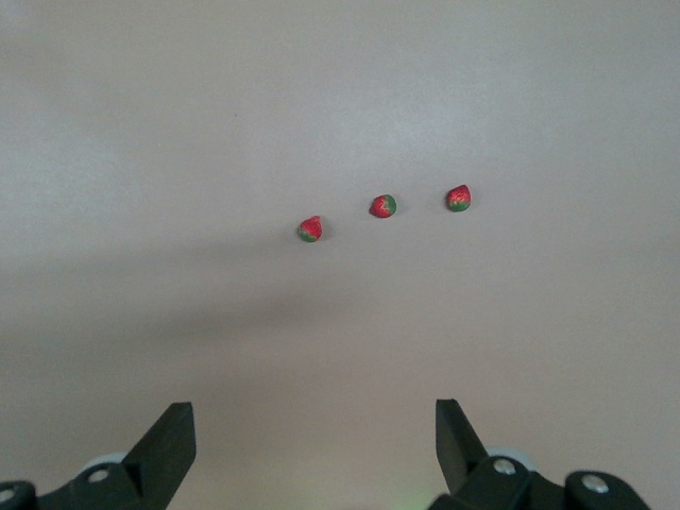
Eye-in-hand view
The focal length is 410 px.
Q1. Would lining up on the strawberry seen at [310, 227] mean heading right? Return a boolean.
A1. False

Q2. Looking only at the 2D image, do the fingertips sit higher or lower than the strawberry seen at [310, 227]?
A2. Lower

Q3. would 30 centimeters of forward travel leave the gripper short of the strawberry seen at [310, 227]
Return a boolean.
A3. True

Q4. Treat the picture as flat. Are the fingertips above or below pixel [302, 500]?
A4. Above

